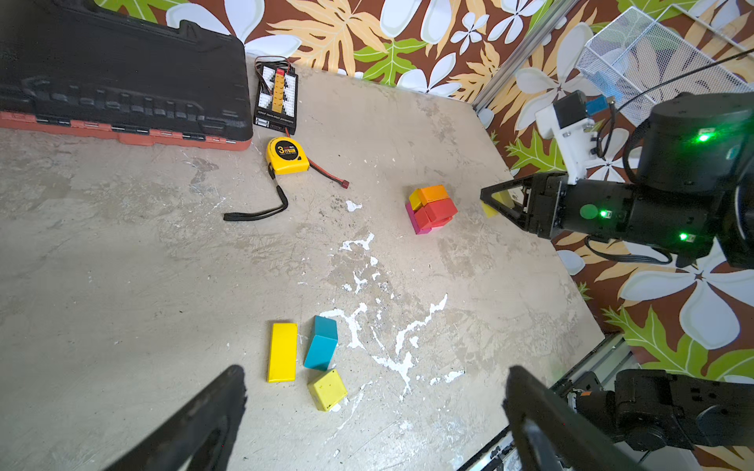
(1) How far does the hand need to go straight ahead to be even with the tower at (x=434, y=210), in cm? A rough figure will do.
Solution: 36
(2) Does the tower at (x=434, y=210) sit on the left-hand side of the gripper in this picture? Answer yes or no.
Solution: no
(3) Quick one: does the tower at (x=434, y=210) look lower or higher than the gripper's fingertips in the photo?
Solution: higher
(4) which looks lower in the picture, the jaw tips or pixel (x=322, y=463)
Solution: pixel (x=322, y=463)
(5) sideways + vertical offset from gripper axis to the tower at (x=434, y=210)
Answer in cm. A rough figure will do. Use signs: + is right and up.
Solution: 11, -8
